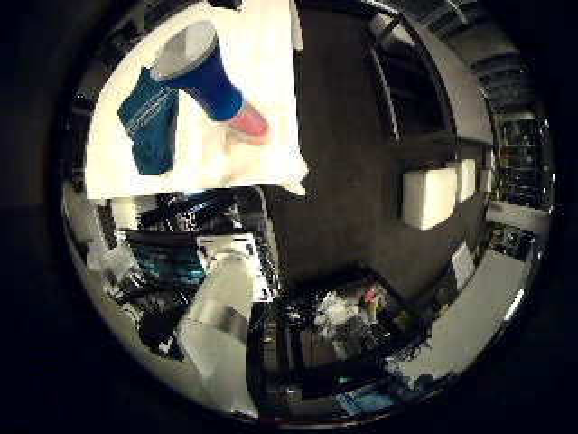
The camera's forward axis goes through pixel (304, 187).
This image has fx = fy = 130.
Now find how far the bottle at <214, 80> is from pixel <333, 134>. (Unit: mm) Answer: roughly 987 millimetres
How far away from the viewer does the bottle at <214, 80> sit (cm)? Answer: roughly 8.5 centimetres
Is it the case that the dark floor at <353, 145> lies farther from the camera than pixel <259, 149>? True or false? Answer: true
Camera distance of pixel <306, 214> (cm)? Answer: roughly 101.5 centimetres
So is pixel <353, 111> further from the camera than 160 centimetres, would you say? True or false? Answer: false
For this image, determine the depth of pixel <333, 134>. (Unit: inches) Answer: roughly 38.9 inches
